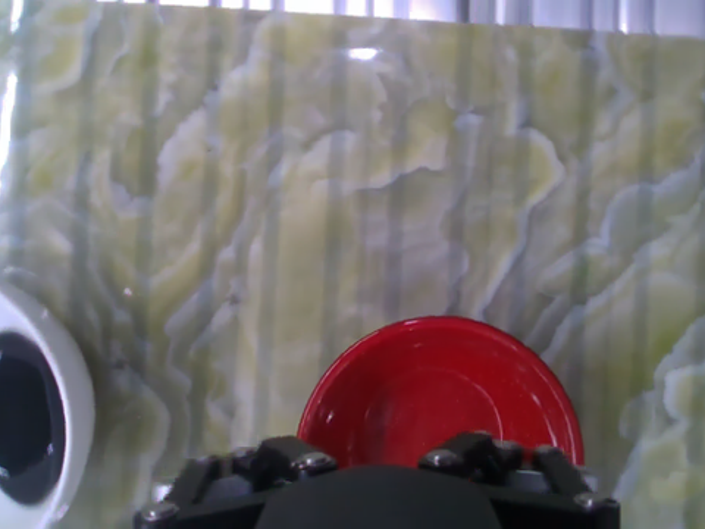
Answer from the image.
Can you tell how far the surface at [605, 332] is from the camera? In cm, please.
roughly 41.9 cm
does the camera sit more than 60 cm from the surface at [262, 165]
nope
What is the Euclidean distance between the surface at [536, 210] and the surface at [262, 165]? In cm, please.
roughly 17.9 cm
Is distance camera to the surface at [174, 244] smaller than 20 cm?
nope
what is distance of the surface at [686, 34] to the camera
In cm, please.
roughly 41.9 cm
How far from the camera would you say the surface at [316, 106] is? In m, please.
roughly 0.428 m
